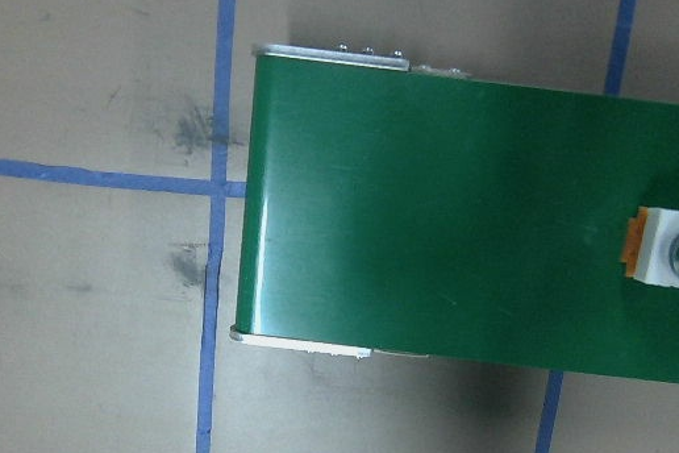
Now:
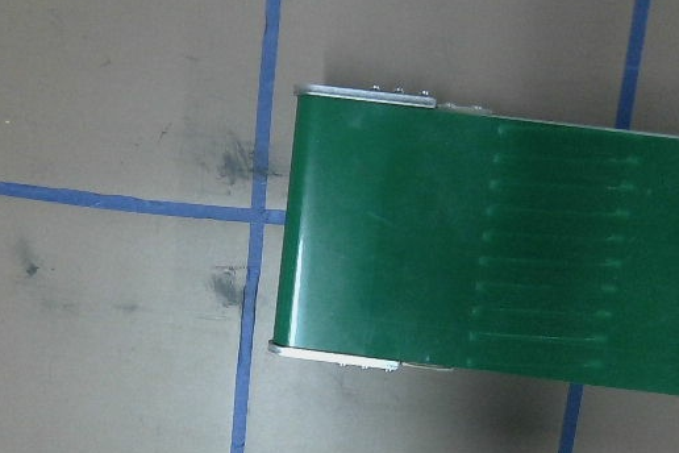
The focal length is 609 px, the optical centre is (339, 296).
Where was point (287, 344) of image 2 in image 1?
[251, 331]
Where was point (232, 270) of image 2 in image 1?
[192, 247]
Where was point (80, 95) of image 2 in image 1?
[18, 55]
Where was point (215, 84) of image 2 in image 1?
[167, 43]
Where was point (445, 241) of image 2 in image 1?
[419, 219]
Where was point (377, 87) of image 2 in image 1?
[344, 47]
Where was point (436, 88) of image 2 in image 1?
[410, 48]
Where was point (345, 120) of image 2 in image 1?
[309, 85]
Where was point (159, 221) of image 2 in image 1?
[111, 195]
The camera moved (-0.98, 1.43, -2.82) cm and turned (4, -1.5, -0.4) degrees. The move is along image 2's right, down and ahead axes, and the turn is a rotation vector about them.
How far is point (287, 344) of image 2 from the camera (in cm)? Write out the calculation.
Match in image 1: (251, 331)
Lens distortion: small
Corrected for the turn = (251, 331) rotated by (-4, 1.5, 0.4) degrees = (266, 373)
Disparity in y = 373 - 344 = 29 px
Pixels from centre = 373 - 296 = 77 px
Depth = (focal length * move down - pixels from centre * move ahead) / disparity = (609 * 1.43 - 77 * (-2.82)) / 29 = (870.87 - (-217.14)) / 29 = 1088.01 / 29 = 37.5 cm
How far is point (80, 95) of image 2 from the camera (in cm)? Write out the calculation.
Match in image 1: (18, 55)
Lens distortion: small
Corrected for the turn = (18, 55) rotated by (-4, 1.5, 0.4) degrees = (47, 104)
Disparity in x = 47 - 80 = -33 px
Pixels from centre = 47 - 339 = -292 px
Depth = (focal length * move right - pixels from centre * move ahead) / disparity = (609 * (-0.98) - (-292) * (-2.82)) / (-33) = (-596.82 - 823.44) / (-33) = -1420.26 / (-33) = 43.0 cm
